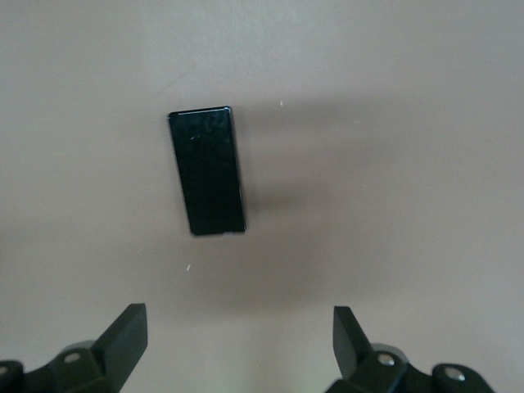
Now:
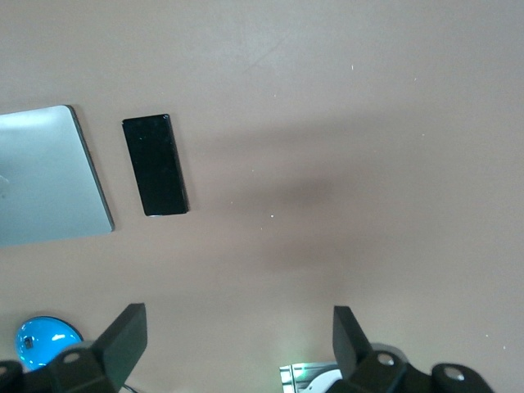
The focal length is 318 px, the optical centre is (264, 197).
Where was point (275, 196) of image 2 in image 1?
[191, 247]
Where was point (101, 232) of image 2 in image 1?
out of view
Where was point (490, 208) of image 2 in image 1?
[435, 270]
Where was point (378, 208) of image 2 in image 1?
[311, 266]
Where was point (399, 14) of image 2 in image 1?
[338, 47]
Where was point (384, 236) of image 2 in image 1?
[318, 295]
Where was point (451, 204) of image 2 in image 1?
[393, 264]
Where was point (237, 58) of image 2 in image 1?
[138, 85]
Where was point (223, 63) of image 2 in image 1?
[120, 89]
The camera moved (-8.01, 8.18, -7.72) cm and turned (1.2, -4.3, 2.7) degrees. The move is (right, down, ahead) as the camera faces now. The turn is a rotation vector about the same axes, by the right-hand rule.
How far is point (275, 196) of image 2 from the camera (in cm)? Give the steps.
In image 1: (191, 247)
Lens distortion: small
Without the rotation = (191, 247) rotated by (-1.2, 4.3, -2.7) degrees = (218, 256)
Shift in y = 256 - 196 = 60 px
Pixels from centre = 256 - 197 = 59 px
Depth = (focal length * move down - pixels from centre * move ahead) / shift = (318 * 8.18 - 59 * (-7.72)) / 60 = (2601.24 - (-455.48)) / 60 = 3056.72 / 60 = 50.9 cm
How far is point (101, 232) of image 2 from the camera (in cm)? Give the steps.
In image 1: out of view, so can't triangulate
Depth by eye ~ 53.7 cm
